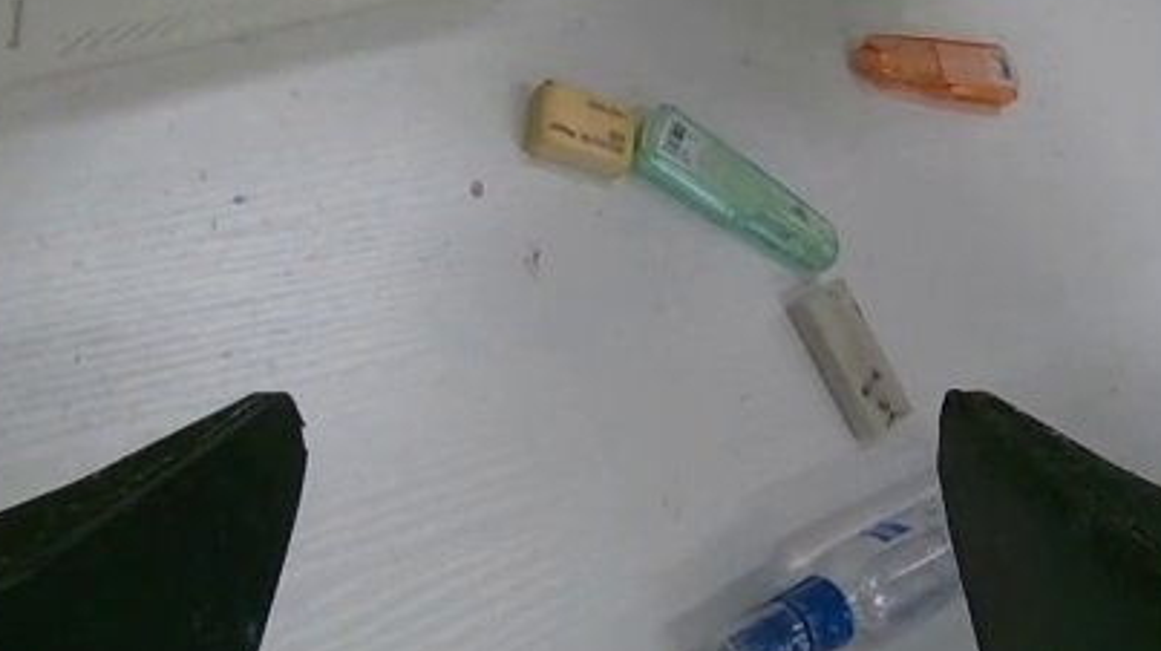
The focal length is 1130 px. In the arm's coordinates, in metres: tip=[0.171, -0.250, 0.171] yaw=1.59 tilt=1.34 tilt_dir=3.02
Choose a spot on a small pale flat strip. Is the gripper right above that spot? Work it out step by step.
Small pale flat strip: at (845, 358)
Where the gripper would land: (290, 590)
Offset right in the image: about 0.173 m
Offset up in the image: about 0.089 m
Image right, in the arm's axes = (cos(yaw), sin(yaw)) = (cos(1.59), sin(1.59)) = (-0.019, 1.000)
Image up, in the arm's axes = (-sin(yaw), cos(yaw)) = (-1.000, -0.019)
Move = offset right * image right + offset up * image up = 0.173 * (-0.019, 1.000) + 0.089 * (-1.000, -0.019) = (-0.092, 0.171) m
Goal = tip + move = (0.171, -0.250) + (-0.092, 0.171) = (0.079, -0.079) m
Distance to move = sqrt((-0.092)^2 + 0.171^2) = 0.194 m
Lined up (within 0.02 m)? 0.194 >= 0.02, so no
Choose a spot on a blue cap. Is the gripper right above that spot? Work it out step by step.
Blue cap: at (836, 603)
Where the gripper would land: (290, 590)
Offset right in the image: about 0.153 m
Offset up in the image: about 0.005 m
Image right, in the arm's axes = (cos(yaw), sin(yaw)) = (cos(1.59), sin(1.59)) = (-0.019, 1.000)
Image up, in the arm's axes = (-sin(yaw), cos(yaw)) = (-1.000, -0.019)
Move = offset right * image right + offset up * image up = 0.153 * (-0.019, 1.000) + 0.005 * (-1.000, -0.019) = (-0.008, 0.153) m
Goal = tip + move = (0.171, -0.250) + (-0.008, 0.153) = (0.163, -0.097) m
Distance to move = sqrt((-0.008)^2 + 0.153^2) = 0.153 m
Lined up (within 0.02 m)? 0.153 >= 0.02, so no
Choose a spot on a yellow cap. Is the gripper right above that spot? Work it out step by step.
Yellow cap: at (580, 128)
Where the gripper would land: (290, 590)
Offset right in the image: about 0.068 m
Offset up in the image: about 0.146 m
Image right, in the arm's axes = (cos(yaw), sin(yaw)) = (cos(1.59), sin(1.59)) = (-0.019, 1.000)
Image up, in the arm's axes = (-sin(yaw), cos(yaw)) = (-1.000, -0.019)
Move = offset right * image right + offset up * image up = 0.068 * (-0.019, 1.000) + 0.146 * (-1.000, -0.019) = (-0.147, 0.065) m
Goal = tip + move = (0.171, -0.250) + (-0.147, 0.065) = (0.024, -0.185) m
Distance to move = sqrt((-0.147)^2 + 0.065^2) = 0.161 m
Lined up (within 0.02 m)? 0.161 >= 0.02, so no
